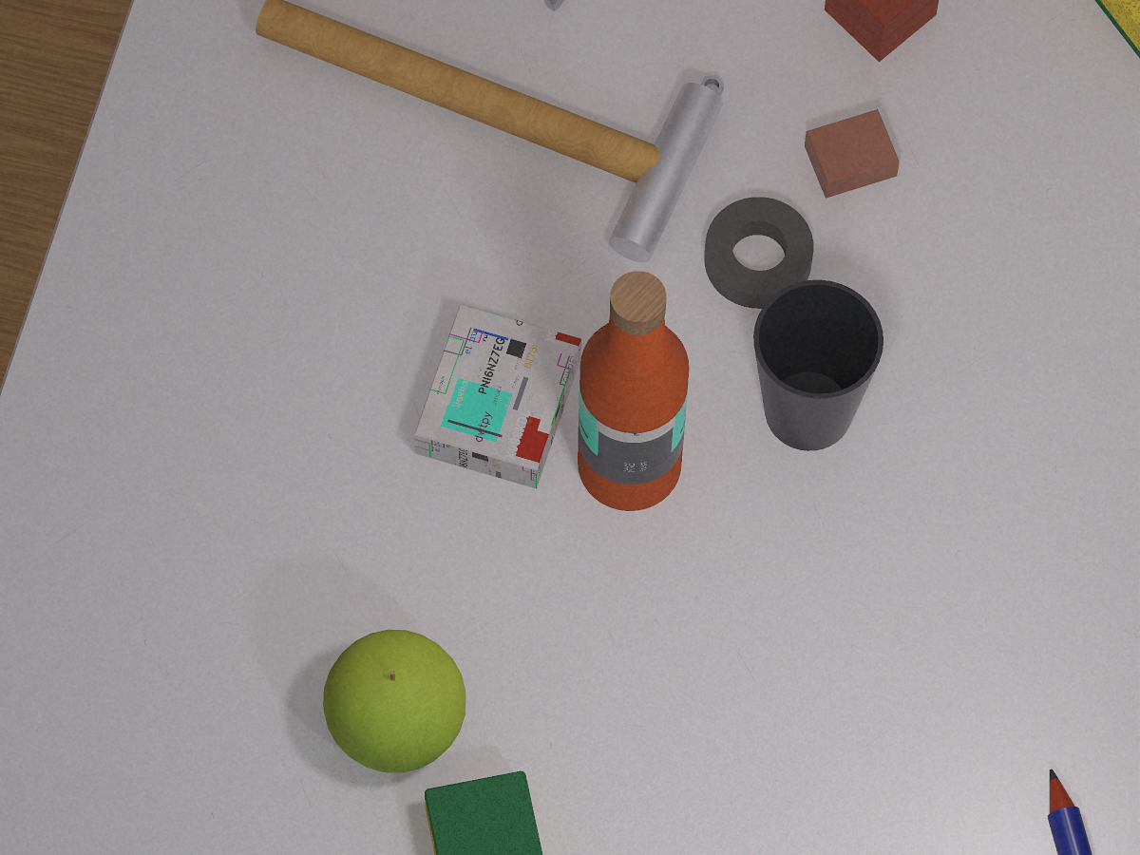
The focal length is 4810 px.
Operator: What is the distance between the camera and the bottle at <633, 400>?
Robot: Approx. 2.62 metres.
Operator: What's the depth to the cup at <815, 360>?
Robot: Approx. 2.78 metres.
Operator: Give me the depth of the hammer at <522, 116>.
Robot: Approx. 2.83 metres.
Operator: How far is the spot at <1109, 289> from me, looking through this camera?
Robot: Approx. 2.82 metres.
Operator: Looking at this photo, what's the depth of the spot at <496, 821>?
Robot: Approx. 2.65 metres.
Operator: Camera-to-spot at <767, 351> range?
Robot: Approx. 2.73 metres.
